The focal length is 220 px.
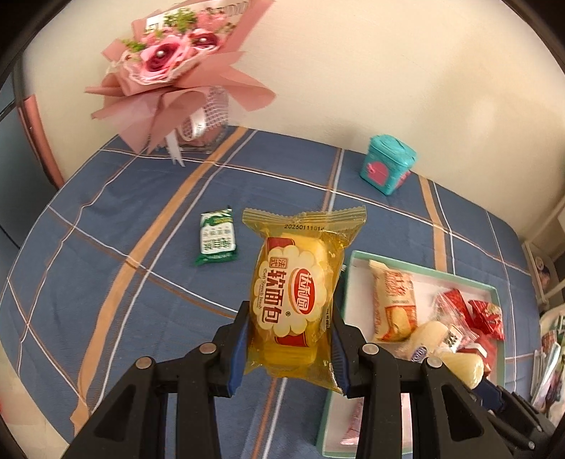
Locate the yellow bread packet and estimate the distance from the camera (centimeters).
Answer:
(298, 284), 9.4 centimeters

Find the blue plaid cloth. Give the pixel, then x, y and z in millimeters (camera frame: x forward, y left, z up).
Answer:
(139,219), at (290, 223, 20)

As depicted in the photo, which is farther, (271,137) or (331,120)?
(271,137)

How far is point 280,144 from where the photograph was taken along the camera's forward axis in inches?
17.09

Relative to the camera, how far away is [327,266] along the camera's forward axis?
102 mm

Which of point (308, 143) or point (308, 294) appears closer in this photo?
point (308, 294)

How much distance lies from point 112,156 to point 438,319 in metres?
0.730

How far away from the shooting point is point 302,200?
333mm

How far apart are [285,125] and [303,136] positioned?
47 millimetres

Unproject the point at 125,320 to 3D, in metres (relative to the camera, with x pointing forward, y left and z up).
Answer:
(0.198, 0.190, -0.104)

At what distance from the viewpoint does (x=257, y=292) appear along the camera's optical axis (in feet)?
0.317

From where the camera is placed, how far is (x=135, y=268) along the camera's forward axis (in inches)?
9.48

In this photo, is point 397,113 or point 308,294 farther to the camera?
point 397,113

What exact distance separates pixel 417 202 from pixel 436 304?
208 mm

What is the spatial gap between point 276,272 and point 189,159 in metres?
0.375

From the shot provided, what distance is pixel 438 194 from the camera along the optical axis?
399mm

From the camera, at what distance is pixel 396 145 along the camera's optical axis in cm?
33.0

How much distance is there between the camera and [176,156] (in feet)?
1.064

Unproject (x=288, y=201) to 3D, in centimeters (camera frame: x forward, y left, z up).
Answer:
(32.8, -0.9, 4.2)
